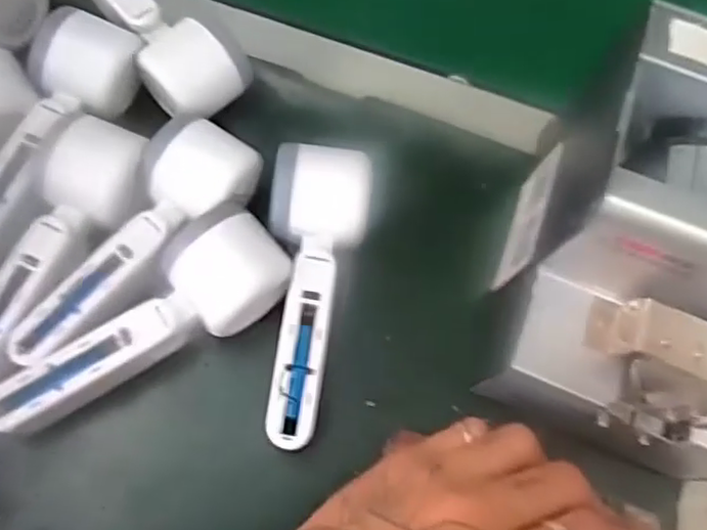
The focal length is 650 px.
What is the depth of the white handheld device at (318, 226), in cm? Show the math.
Edge pixels: (324, 145), (297, 451)
True size ≈ 17.0 cm
Apparent size = √((324 − 297)² + (451 − 145)²) = 307 px
Depth = focal length × true size ÷ apparent size = 650 × 17.0 ÷ 307 = 36.0 cm
